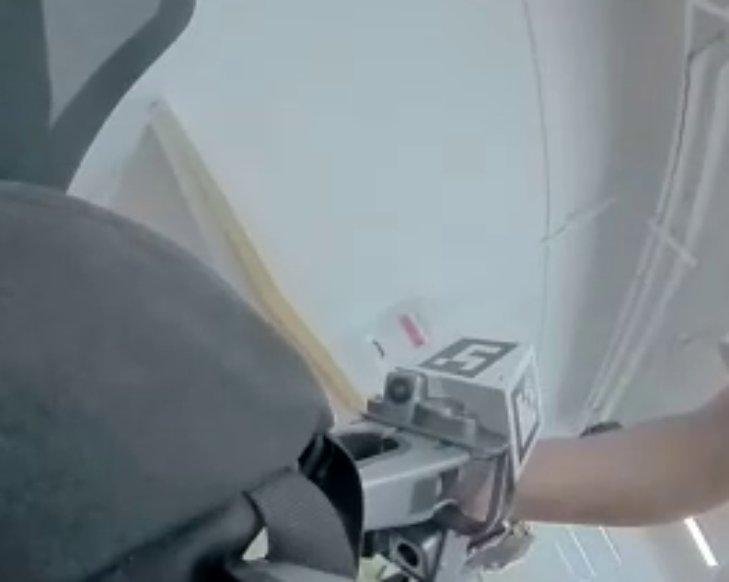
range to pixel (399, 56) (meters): 1.51
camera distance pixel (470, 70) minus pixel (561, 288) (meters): -1.56
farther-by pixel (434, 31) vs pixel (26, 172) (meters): 1.16
